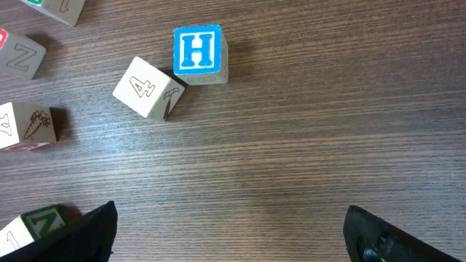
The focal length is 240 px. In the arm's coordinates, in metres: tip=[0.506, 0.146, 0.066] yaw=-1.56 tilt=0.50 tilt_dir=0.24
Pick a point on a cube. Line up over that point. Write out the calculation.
Cube: at (199, 41)
Where the gripper would land: (243, 185)
Error right in the picture: about -0.026 m
Error up in the picture: about 0.093 m
Picture right, in the arm's axes = (cos(yaw), sin(yaw)) = (cos(-1.56), sin(-1.56)) = (0.011, -1.000)
Picture up, in the arm's axes = (-sin(yaw), cos(yaw)) = (1.000, 0.011)
Move = error right * picture right + error up * picture up = -0.026 * (0.011, -1.000) + 0.093 * (1.000, 0.011) = (0.093, 0.027) m
New position = tip + move = (0.506, 0.146) + (0.093, 0.027) = (0.599, 0.173) m
Distance to move = sqrt(0.093^2 + 0.027^2) = 0.097 m
Lined up before moving (within 0.02 m)? 0.097 >= 0.02, so no
